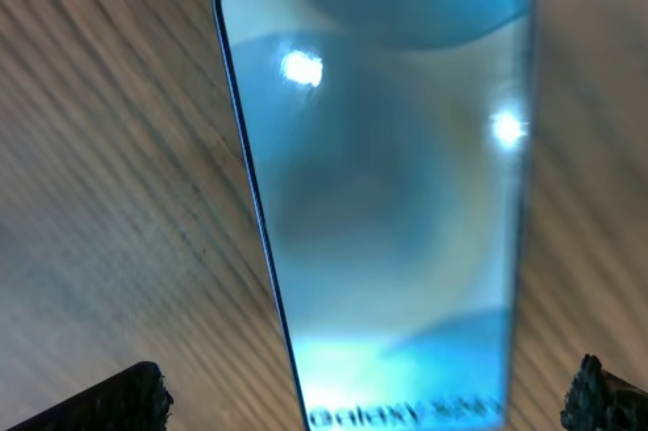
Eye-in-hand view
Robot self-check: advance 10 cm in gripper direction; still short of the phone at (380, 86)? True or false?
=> false
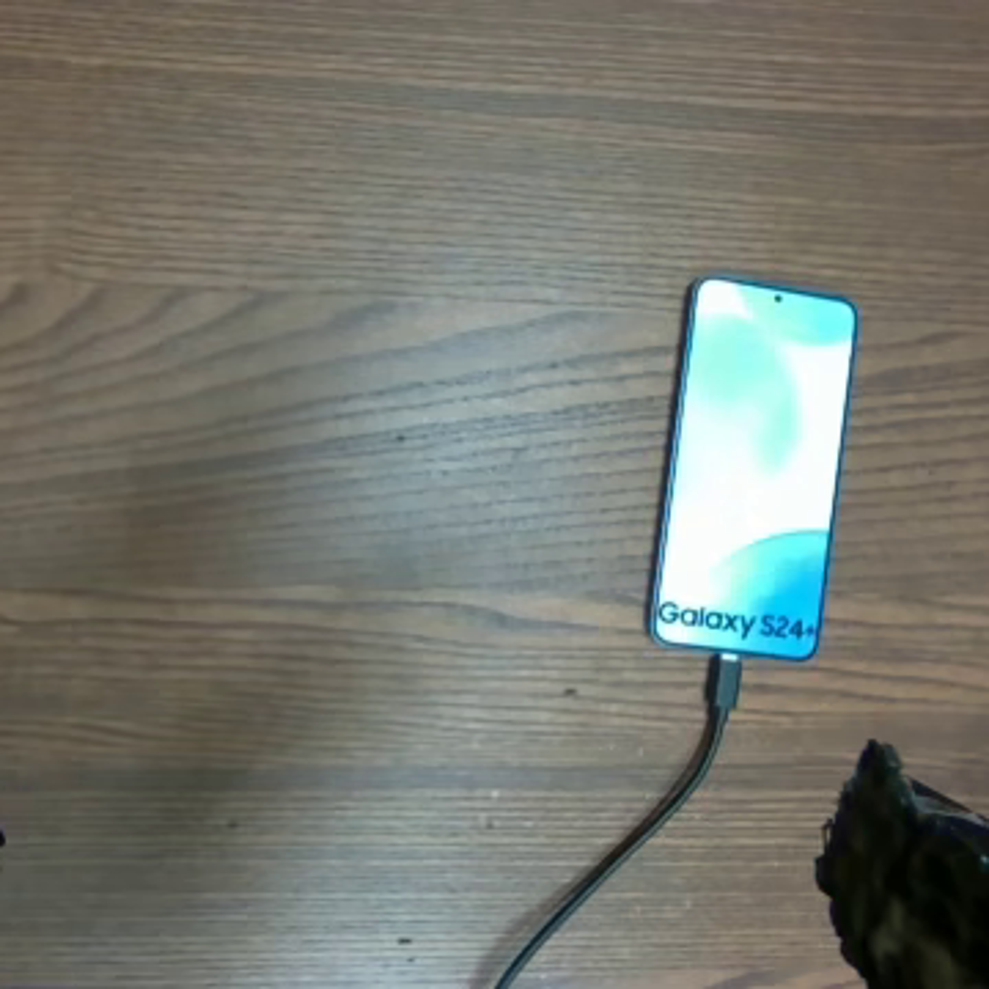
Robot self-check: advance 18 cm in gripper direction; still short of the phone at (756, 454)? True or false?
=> true
